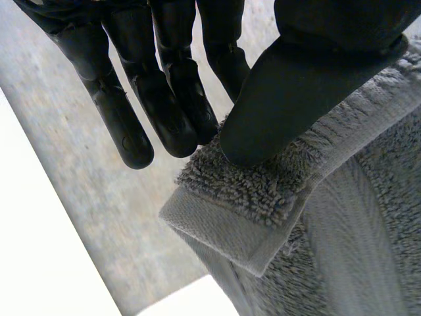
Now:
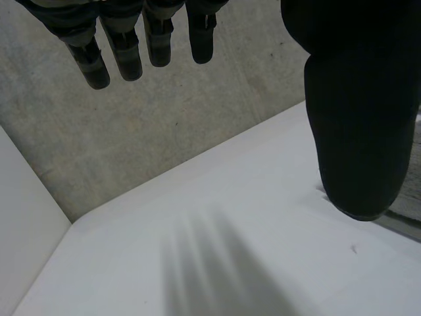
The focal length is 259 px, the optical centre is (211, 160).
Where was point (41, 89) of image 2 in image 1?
[112, 201]
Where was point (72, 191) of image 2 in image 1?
[128, 290]
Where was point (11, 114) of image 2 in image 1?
[86, 222]
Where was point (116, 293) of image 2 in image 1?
out of view
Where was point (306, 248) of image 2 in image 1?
out of view
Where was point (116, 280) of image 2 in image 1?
out of view
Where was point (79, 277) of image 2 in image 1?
out of view
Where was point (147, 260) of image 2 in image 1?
out of view
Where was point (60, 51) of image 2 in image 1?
[129, 170]
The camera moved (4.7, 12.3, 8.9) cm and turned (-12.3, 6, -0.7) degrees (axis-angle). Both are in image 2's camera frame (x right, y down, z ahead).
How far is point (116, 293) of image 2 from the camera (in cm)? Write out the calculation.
In image 1: out of view, so can't triangulate
Depth ≈ 29.4 cm
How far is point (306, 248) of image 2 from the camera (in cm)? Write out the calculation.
In image 1: out of view, so can't triangulate
Depth ≈ 23.0 cm
